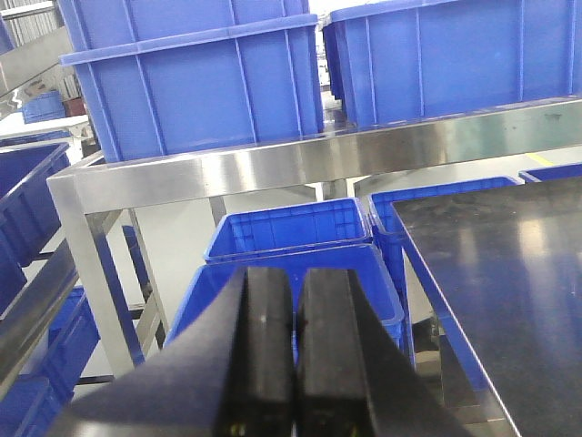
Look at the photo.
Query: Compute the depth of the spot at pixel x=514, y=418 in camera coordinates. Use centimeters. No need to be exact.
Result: ~26 cm
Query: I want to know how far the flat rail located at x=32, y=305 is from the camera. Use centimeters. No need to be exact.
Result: ~88 cm
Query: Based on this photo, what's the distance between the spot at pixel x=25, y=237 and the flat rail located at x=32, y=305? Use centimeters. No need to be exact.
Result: ~20 cm
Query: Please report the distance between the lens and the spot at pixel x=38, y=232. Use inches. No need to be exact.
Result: ~42 in
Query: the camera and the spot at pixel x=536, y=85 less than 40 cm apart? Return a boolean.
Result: false
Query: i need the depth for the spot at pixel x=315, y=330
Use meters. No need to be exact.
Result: ~0.09 m
